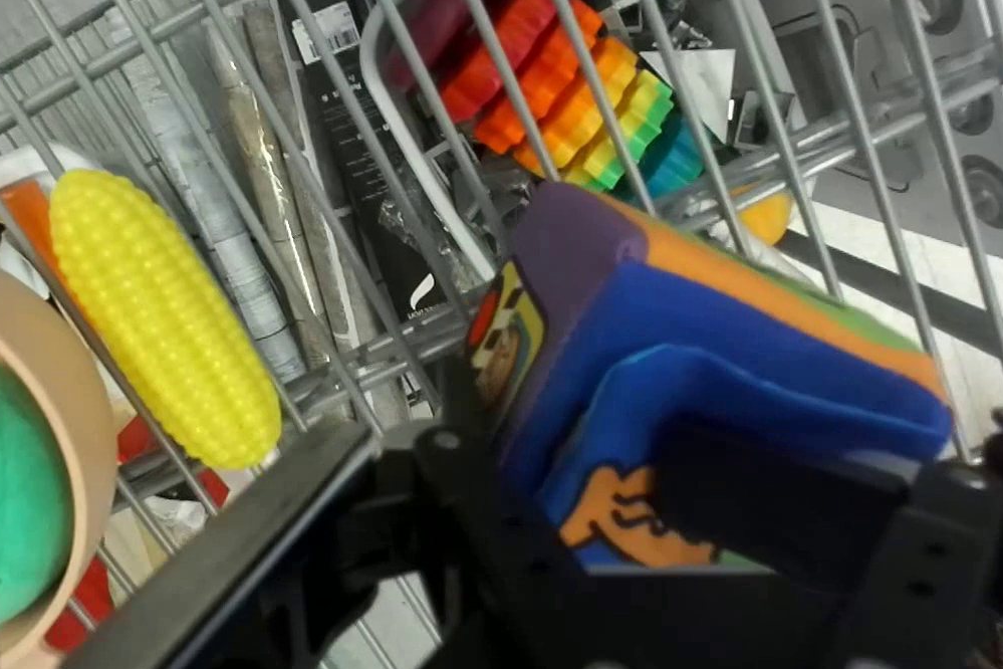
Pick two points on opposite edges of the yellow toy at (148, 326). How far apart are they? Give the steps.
Physical span ≈ 3.2 cm
Endpoints: (110, 353), (216, 282)
Apparent span = sqrt((216 - 110)^2 + (353 - 282)^2) = 128 px
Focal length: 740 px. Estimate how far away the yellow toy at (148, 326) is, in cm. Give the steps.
Distance = focal length * physical span / apparent span = 740 * 3.2 / 128 = 18.5 cm
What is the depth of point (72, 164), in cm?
59.4
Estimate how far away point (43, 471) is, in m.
0.18
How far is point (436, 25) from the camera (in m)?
0.54
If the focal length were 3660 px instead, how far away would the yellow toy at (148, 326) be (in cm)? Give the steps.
Distance = focal length * physical span / apparent span = 3660 * 3.2 / 128 = 91.5 cm
